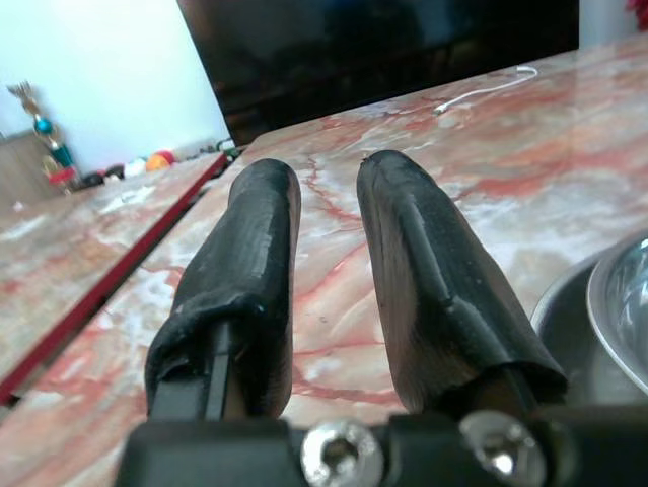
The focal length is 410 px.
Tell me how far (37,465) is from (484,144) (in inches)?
19.68

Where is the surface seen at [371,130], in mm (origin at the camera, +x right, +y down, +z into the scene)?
(79, -188, 681)

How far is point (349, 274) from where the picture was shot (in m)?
0.333

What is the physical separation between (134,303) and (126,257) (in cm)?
17.0

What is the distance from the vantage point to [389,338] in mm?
91

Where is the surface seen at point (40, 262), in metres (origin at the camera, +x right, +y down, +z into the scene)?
(-0.442, 0.029, 0.638)

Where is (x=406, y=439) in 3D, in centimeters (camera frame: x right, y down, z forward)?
(1.1, 2.7, 5.7)

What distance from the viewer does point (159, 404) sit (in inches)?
2.66

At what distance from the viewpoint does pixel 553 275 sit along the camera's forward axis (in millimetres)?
263

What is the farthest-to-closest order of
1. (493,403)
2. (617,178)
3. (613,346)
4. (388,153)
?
(617,178), (613,346), (388,153), (493,403)

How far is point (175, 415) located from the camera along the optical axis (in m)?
0.066

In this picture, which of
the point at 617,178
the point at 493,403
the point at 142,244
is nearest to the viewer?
the point at 493,403

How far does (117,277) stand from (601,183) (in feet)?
1.737

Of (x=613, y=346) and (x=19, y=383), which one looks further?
(x=19, y=383)

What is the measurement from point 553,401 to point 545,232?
267mm

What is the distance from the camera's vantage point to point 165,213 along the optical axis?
0.667 meters

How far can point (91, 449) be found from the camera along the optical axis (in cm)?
25.5

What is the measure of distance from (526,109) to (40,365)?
634 millimetres

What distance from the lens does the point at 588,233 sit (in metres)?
0.287

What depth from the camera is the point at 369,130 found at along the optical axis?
2.250ft

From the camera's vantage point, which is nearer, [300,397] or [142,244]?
[300,397]

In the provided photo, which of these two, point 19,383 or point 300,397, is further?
point 19,383

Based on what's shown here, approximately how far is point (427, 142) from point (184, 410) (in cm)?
53.0
